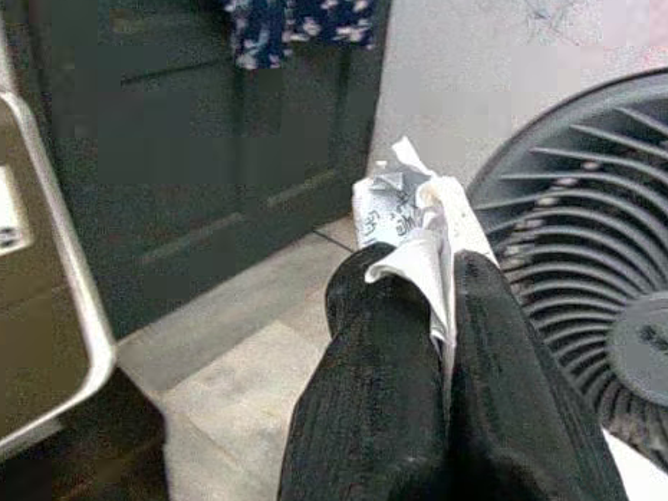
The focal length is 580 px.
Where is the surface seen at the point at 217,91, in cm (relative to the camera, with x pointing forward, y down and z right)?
(102.8, -27.5, -20.1)

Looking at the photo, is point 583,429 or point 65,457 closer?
point 583,429

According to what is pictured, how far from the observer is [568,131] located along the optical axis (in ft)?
0.89

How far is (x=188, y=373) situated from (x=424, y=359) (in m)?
1.08

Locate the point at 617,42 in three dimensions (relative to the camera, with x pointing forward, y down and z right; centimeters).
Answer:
(101.6, -37.3, 50.7)

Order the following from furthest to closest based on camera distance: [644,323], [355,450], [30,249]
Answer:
1. [30,249]
2. [644,323]
3. [355,450]

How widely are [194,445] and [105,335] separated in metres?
0.61

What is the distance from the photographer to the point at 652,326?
0.880 ft

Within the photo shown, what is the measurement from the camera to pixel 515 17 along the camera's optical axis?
111.5 centimetres

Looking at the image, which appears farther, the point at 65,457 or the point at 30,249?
the point at 65,457

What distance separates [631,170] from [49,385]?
370 millimetres

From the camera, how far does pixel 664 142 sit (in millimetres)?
255

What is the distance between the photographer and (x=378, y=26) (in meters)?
1.27

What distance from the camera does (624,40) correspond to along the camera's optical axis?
1.01 m

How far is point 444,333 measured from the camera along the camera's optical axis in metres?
0.07

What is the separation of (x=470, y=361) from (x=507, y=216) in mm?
250

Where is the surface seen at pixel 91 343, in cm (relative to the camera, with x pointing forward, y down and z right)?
(41.0, 6.4, -16.5)

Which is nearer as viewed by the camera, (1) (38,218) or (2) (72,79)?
(1) (38,218)

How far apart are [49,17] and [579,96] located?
73.9 cm

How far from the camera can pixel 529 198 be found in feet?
0.95

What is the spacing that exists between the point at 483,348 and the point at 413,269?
0.01 metres

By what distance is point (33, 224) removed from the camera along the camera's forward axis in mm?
363

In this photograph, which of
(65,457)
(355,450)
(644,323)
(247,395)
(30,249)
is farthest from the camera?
(247,395)
